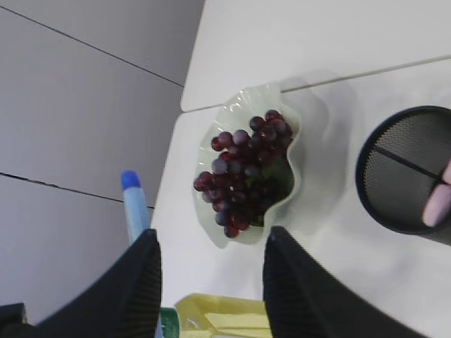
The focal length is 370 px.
| lateral move to align with the grape seen at (219, 166) | 0.6 in to the right |
| fingertip plane to the grape seen at (219, 166) | 11.1 in |
| in-plane offset from the gripper axis to the bottle seen at (206, 324) | 0.1 in to the left, then 7.8 in down |
